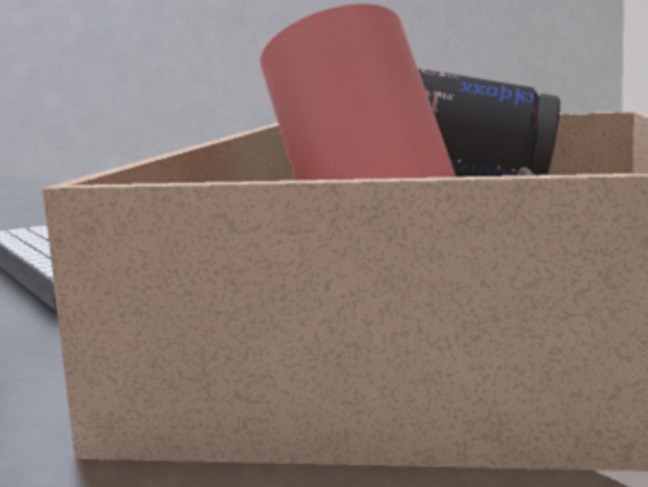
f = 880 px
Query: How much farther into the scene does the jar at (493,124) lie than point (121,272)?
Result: 219 millimeters
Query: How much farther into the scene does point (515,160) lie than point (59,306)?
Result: 212 millimeters
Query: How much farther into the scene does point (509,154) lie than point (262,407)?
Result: 220 millimeters
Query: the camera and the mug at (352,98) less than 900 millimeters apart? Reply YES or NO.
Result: YES
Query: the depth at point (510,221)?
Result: 336 millimeters
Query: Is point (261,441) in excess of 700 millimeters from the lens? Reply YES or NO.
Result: NO
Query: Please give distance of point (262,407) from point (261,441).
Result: 16 millimeters
